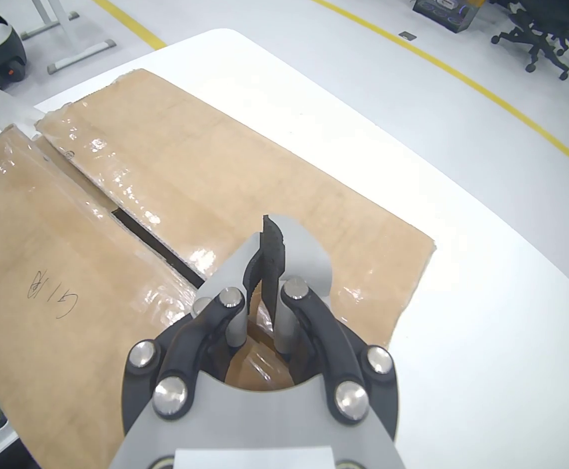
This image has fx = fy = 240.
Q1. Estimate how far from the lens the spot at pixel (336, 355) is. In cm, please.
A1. ~6.5 centimetres

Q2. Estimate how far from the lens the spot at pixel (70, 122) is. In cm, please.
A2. ~18.8 centimetres

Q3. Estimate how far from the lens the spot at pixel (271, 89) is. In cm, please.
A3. ~47.9 centimetres

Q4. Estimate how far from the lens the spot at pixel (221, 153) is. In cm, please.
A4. ~18.7 centimetres

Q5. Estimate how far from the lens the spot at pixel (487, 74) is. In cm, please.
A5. ~175.8 centimetres

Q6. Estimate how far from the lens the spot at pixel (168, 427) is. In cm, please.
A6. ~5.1 centimetres

